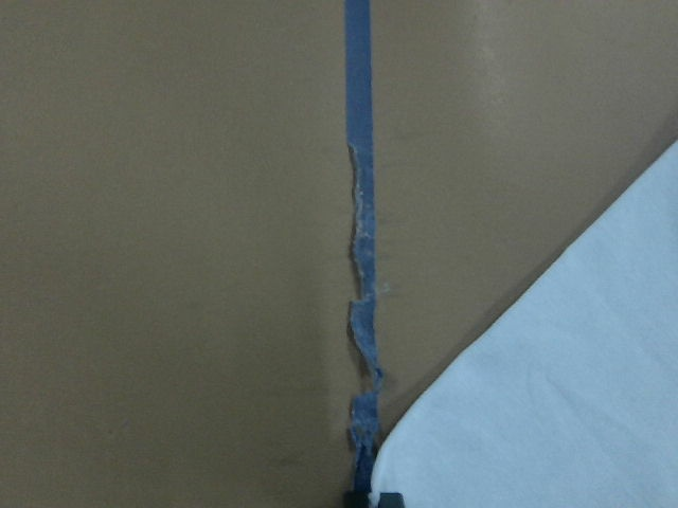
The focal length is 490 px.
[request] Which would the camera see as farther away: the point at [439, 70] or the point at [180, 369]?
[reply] The point at [439, 70].
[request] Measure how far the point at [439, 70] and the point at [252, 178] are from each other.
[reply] 8.6 centimeters.
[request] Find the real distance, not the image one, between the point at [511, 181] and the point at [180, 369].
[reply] 13.9 centimeters.
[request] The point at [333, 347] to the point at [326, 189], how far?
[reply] 5.6 centimeters.
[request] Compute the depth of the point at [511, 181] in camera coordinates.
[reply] 19.1 centimeters.
